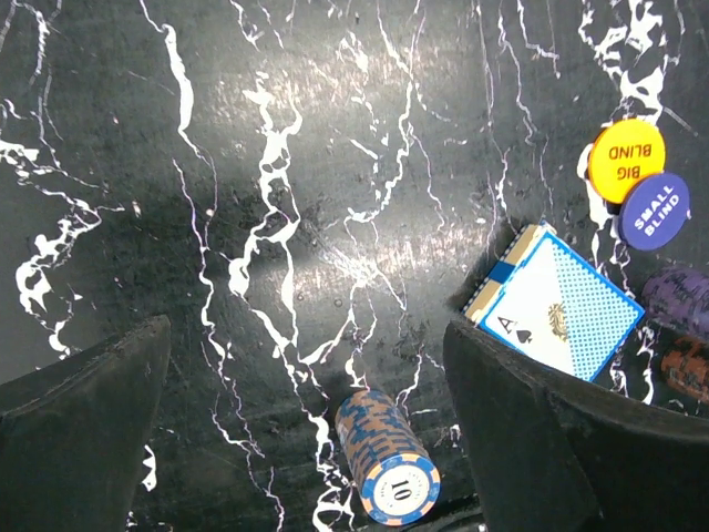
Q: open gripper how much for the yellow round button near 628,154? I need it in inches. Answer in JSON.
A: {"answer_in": 2.0}
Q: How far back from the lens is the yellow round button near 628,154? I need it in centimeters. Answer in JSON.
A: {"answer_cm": 28.1}
